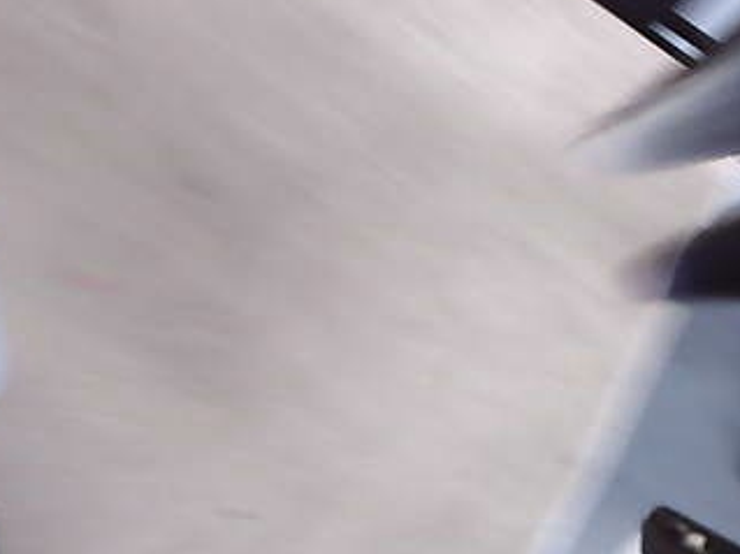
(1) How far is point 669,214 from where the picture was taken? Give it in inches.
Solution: 26.9 inches
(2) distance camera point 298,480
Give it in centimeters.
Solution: 48.0 centimeters
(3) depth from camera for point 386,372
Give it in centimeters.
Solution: 53.5 centimeters
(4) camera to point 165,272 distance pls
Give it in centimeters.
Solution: 52.3 centimeters
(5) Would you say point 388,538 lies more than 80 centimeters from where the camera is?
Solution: no
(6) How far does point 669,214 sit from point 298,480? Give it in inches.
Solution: 13.0 inches
